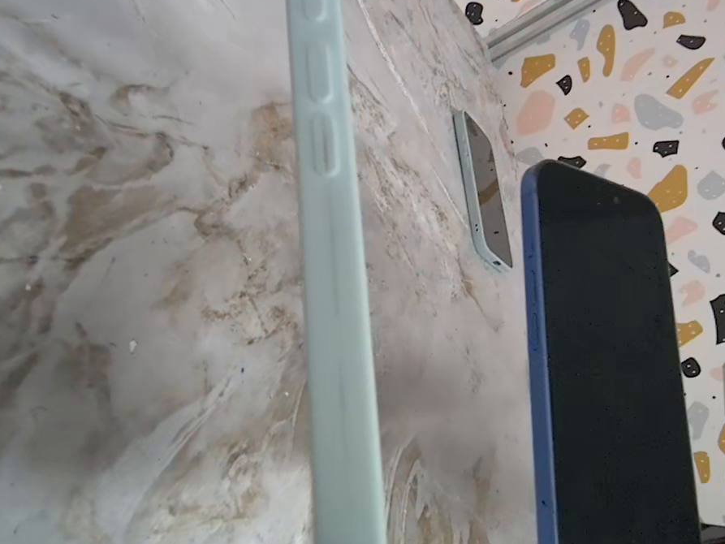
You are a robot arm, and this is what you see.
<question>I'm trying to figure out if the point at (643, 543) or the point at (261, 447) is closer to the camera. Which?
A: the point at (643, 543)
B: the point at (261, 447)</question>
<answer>A</answer>
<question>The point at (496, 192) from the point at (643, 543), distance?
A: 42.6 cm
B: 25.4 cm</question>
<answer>A</answer>
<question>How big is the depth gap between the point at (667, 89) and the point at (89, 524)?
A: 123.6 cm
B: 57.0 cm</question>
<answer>B</answer>
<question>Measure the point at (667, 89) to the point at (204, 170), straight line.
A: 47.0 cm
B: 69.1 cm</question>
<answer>B</answer>
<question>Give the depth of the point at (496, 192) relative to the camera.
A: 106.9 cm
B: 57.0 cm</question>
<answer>B</answer>
